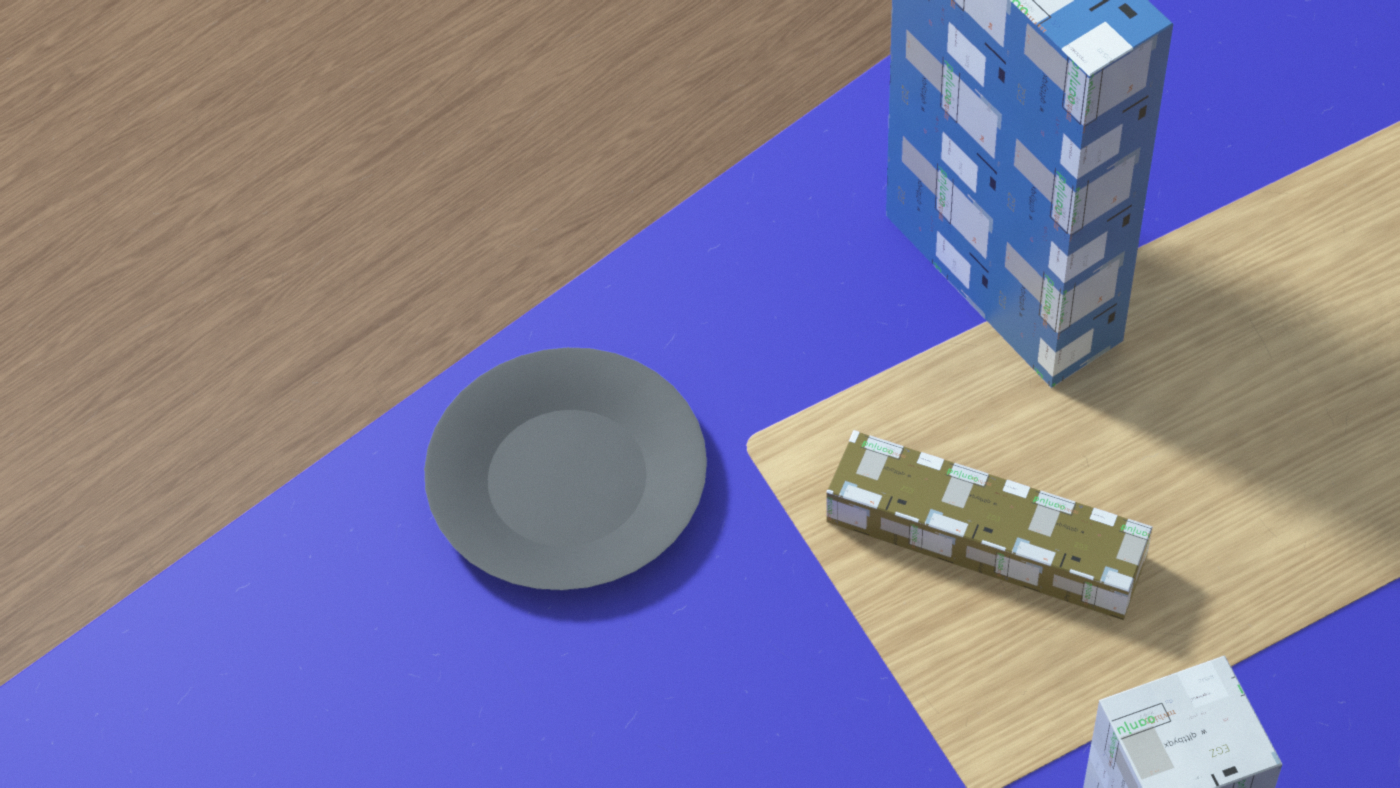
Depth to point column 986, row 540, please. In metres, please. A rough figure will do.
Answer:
1.7
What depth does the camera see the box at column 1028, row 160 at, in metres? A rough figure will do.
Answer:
1.7
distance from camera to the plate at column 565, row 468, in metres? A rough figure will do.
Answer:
1.8
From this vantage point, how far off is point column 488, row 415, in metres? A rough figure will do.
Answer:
1.8
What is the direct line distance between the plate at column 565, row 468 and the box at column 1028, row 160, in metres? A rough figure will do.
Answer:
0.4
